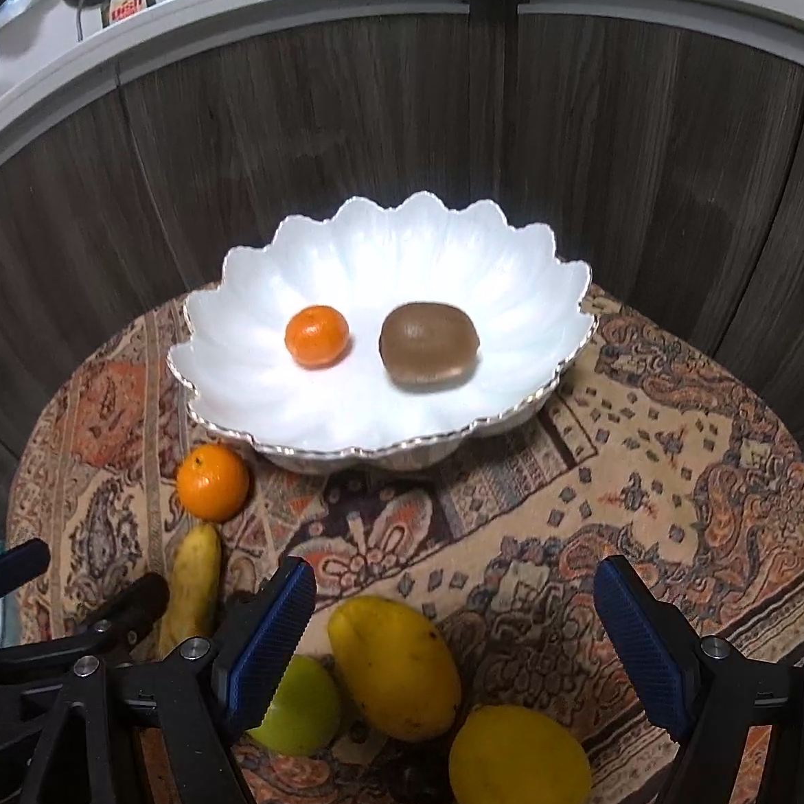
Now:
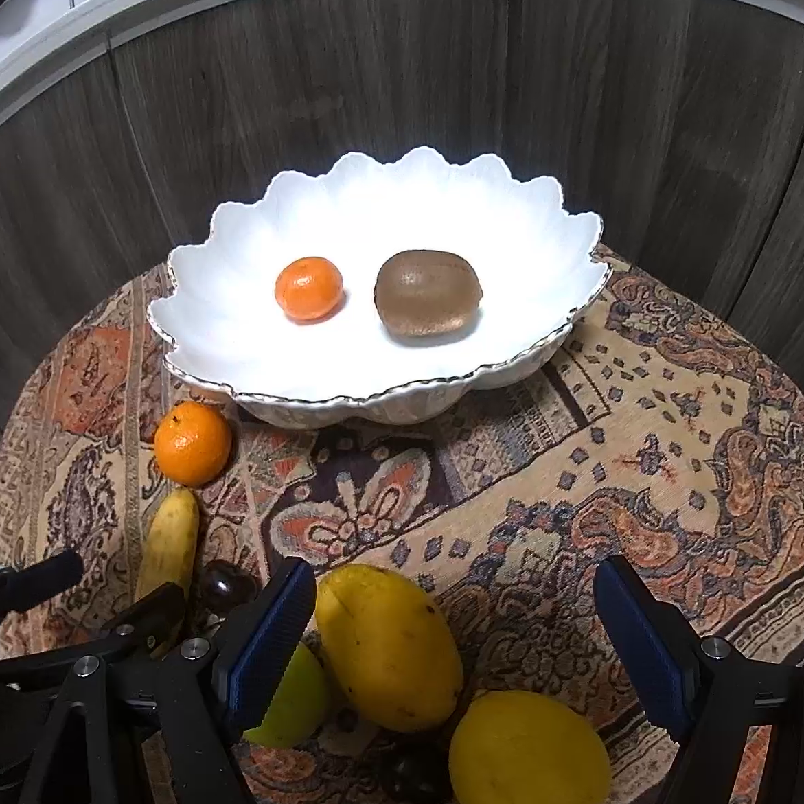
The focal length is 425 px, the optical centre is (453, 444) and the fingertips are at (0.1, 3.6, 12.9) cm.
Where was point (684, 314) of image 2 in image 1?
[670, 353]
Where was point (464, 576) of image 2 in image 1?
[462, 605]
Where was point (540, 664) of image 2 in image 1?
[530, 683]
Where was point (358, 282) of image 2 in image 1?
[361, 328]
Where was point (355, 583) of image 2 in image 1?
[366, 611]
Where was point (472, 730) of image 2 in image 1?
[468, 739]
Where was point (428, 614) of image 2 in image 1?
[430, 638]
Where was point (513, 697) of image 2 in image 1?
[505, 710]
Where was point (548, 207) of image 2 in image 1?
[541, 256]
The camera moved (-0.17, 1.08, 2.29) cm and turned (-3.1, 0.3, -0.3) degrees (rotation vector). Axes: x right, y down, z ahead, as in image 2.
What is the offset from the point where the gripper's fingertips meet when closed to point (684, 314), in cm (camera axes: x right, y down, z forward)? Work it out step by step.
Same point in image 1: (670, 353)
Lens distortion: too large to triangulate
Depth ≈ 27.0 cm
Right of the camera ≈ 17.1 cm
Down from the camera ≈ -9.7 cm
Offset = (right, down, depth) - fingertips = (17.1, -9.7, 27.0) - (0.1, 3.6, 12.9) = (17.0, -13.3, 14.1) cm
Would closing now pinch that exact spot? no
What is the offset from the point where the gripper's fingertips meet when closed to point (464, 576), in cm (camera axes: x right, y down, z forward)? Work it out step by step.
Same point in image 1: (462, 605)
Lens distortion: small
With the camera's turn undone = (462, 605) rotated by (3.1, -0.3, 0.3) degrees = (459, 579)
Disparity in x = 459 - 464 = -5 px, too small to triangulate
Depth ≈ 18.5 cm
Right of the camera ≈ 0.5 cm
Down from the camera ≈ 6.0 cm
Offset = (right, down, depth) - fingertips = (0.5, 6.0, 18.5) - (0.1, 3.6, 12.9) = (0.4, 2.4, 5.6) cm
Would closing now pinch that exact spot? no
